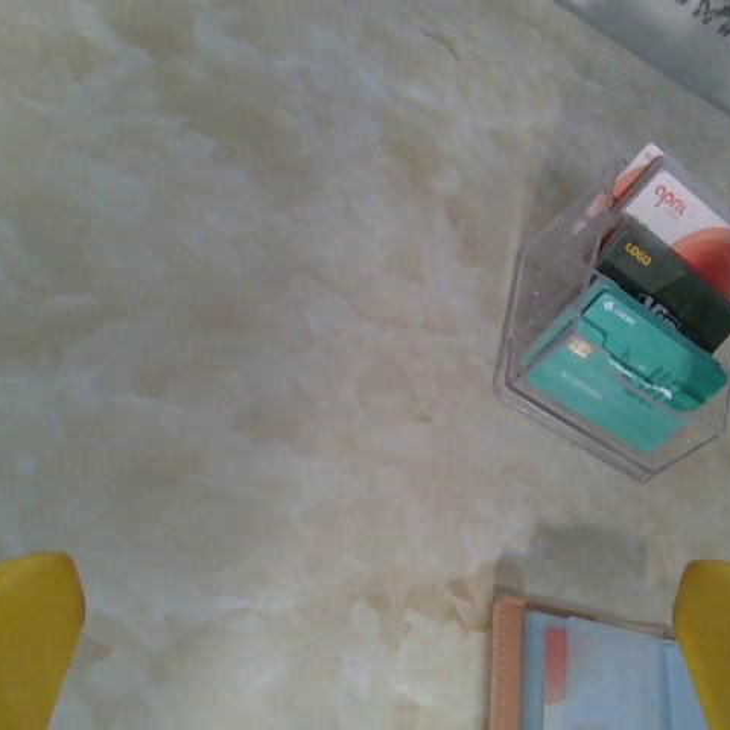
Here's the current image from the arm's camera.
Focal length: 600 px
The white-and-orange card at pixel column 688, row 221 reaches the dark green card at pixel column 665, row 282 after moving, by the camera's directions, 0.4 in to the left, 1.2 in down and 0.0 in forward.
In this shot, the vertical image direction of the teal card at pixel column 612, row 373 with respect to the white-and-orange card at pixel column 688, row 221 is down.
Increasing the gripper's distance from the teal card at pixel column 612, row 373 requires a lateral move to the left.
